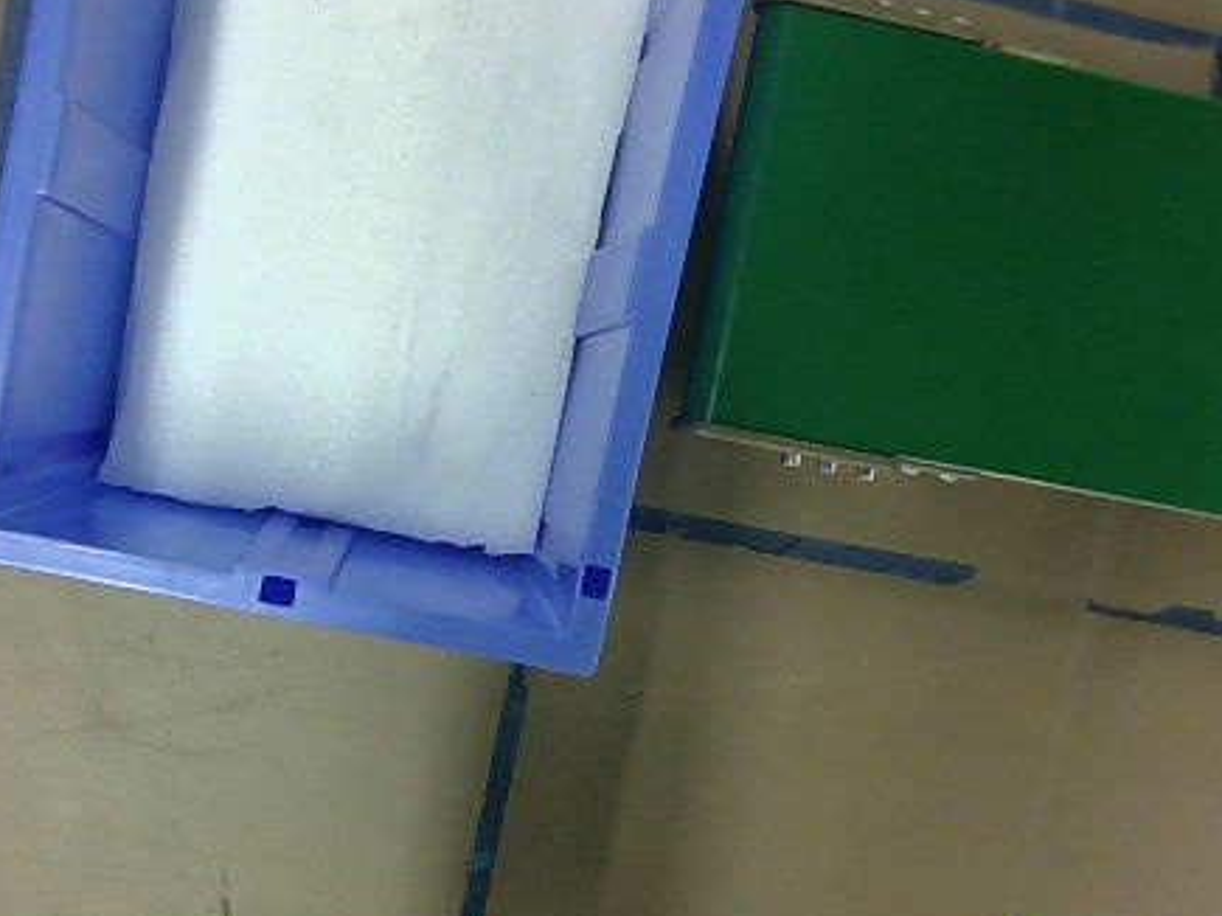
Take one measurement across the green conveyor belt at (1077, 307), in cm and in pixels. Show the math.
Real size ≈ 14.6 cm
Edges: (1045, 483), (1119, 82)
Size in the image = √((1119 − 1045)² + (483 − 82)²) = 408 px
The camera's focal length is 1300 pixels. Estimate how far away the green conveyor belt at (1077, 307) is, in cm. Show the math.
Distance from the camera = focal length × real size ÷ size in the image = 1300 × 14.6 ÷ 408 = 46.5 cm
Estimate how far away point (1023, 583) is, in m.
0.561
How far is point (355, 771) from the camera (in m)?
0.544
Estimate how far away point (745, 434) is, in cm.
47.0
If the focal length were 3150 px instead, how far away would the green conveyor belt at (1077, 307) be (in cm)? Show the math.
Distance from the camera = focal length × real size ÷ size in the image = 3150 × 14.6 ÷ 408 = 112.7 cm
